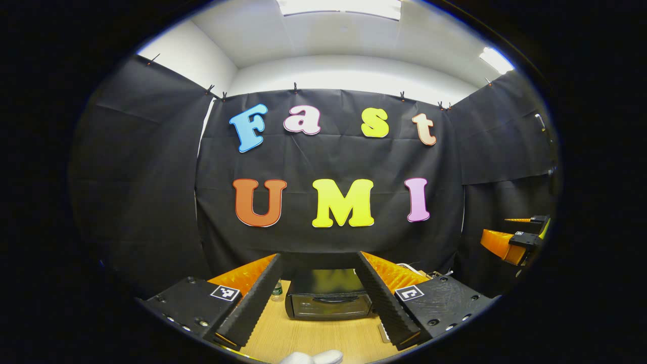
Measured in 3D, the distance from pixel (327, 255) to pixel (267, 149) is 71.8 centimetres.
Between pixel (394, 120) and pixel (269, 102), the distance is 83.8 centimetres.
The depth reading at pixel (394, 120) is 92.4 centimetres.
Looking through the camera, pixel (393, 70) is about 101.7 centimetres away.
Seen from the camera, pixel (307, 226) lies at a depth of 79.7 centimetres.
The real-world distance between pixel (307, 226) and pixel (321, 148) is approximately 47.7 centimetres.
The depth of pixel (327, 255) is 75.5 centimetres.
